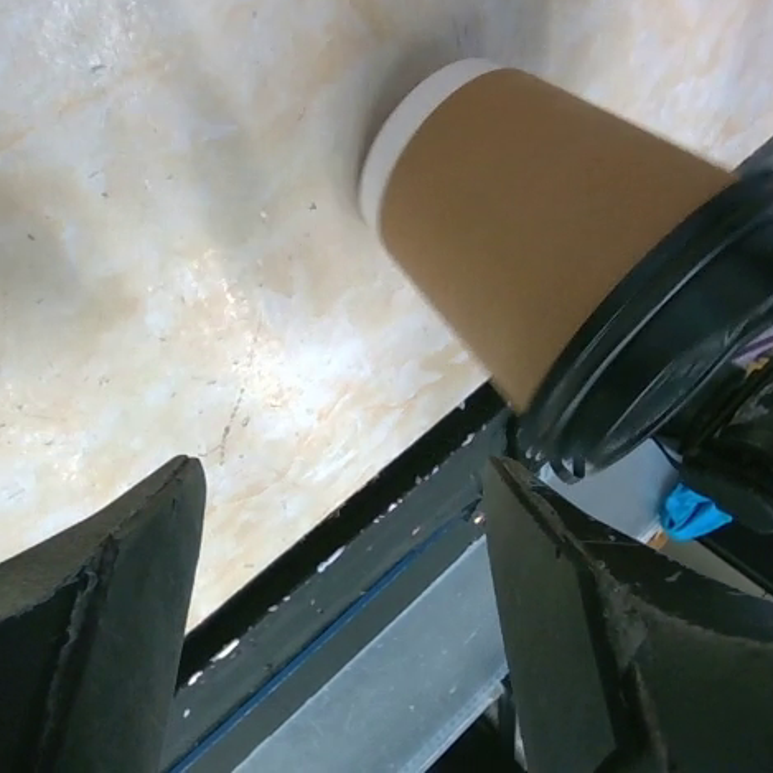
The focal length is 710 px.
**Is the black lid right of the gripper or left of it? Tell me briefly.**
Should be right.

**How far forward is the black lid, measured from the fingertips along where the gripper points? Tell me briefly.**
The black lid: 31 mm.

